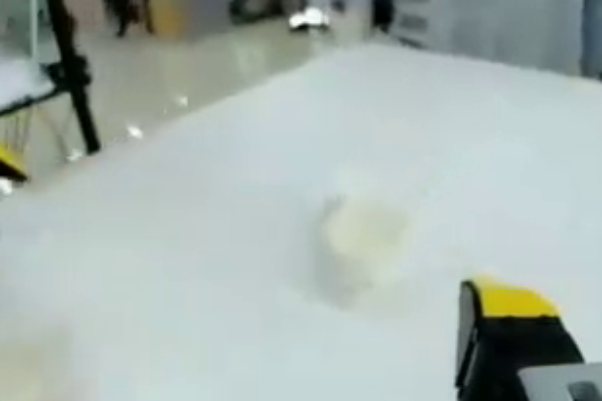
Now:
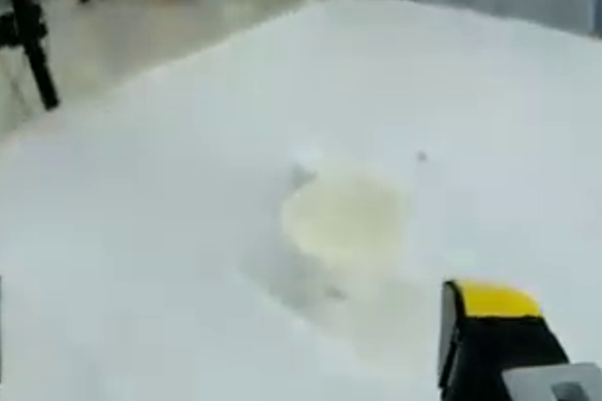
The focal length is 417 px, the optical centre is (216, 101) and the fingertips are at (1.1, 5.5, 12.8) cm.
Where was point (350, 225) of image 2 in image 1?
[370, 247]
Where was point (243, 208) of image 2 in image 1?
[280, 232]
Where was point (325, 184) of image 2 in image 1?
[349, 211]
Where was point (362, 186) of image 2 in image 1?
[380, 212]
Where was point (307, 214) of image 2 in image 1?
[334, 237]
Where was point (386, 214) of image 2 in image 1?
[402, 235]
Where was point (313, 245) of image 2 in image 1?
[338, 265]
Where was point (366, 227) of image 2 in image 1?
[384, 248]
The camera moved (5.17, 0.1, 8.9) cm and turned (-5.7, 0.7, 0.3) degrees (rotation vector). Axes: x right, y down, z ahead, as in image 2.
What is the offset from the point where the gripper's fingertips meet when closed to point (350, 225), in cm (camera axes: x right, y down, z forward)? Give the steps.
Match in image 1: (370, 247)
Lens distortion: too large to triangulate
Depth by eye ≈ 22.0 cm
Right of the camera ≈ 7.6 cm
Down from the camera ≈ 7.1 cm
Offset = (right, down, depth) - fingertips = (7.6, 7.1, 22.0) - (1.1, 5.5, 12.8) = (6.5, 1.6, 9.2) cm
Between the fingers? no
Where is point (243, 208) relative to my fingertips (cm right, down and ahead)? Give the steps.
Match in image 1: (280, 232)
Lens distortion: too large to triangulate
Depth by eye ≈ 37.0 cm
Right of the camera ≈ 2.5 cm
Down from the camera ≈ 9.8 cm
Offset = (right, down, depth) - fingertips = (2.5, 9.8, 37.0) - (1.1, 5.5, 12.8) = (1.4, 4.3, 24.2) cm
Between the fingers? no
